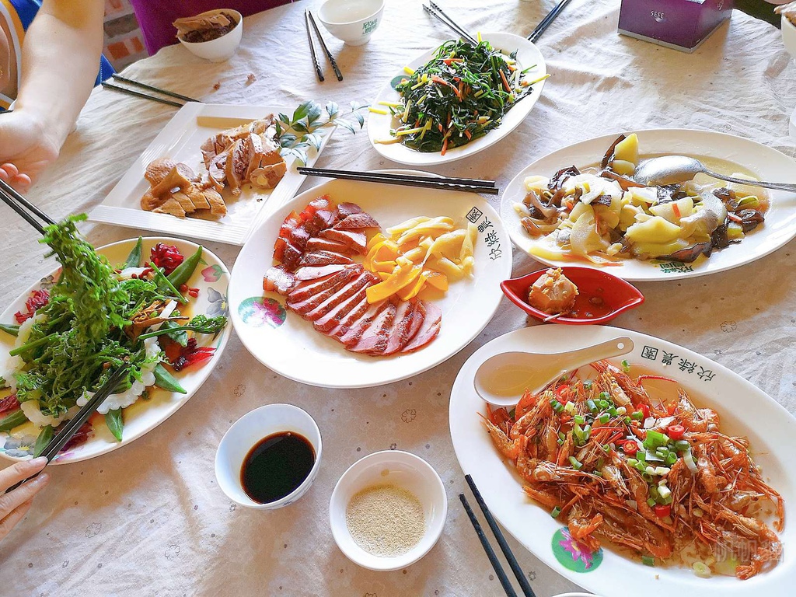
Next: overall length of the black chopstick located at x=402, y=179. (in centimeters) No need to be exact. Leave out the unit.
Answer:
22
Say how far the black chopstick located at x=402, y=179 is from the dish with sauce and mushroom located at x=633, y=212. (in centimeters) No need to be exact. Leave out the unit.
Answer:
25
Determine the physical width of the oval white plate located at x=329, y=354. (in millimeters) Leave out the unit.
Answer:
281
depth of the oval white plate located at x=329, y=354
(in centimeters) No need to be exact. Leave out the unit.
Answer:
60
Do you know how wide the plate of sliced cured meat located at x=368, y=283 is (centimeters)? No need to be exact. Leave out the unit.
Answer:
29
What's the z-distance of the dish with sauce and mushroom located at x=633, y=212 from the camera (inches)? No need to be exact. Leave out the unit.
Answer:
24
